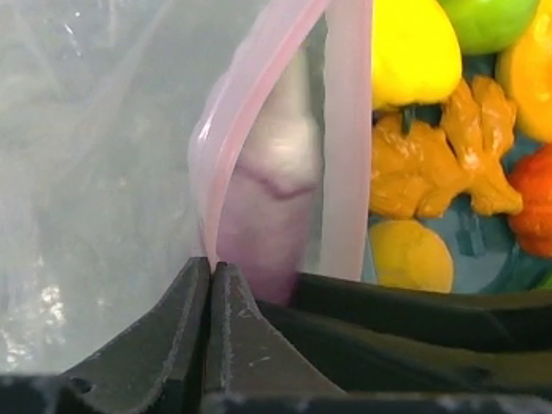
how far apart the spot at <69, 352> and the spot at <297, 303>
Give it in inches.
Just about 7.5 in.
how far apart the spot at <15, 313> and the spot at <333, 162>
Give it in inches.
Just about 9.1 in.
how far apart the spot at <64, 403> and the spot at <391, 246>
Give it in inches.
Just about 13.4 in.
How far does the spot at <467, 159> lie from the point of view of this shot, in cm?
About 40.5 cm.
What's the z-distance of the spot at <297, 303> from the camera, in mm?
Approximately 210 mm.
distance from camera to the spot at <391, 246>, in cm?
Its depth is about 36.9 cm.
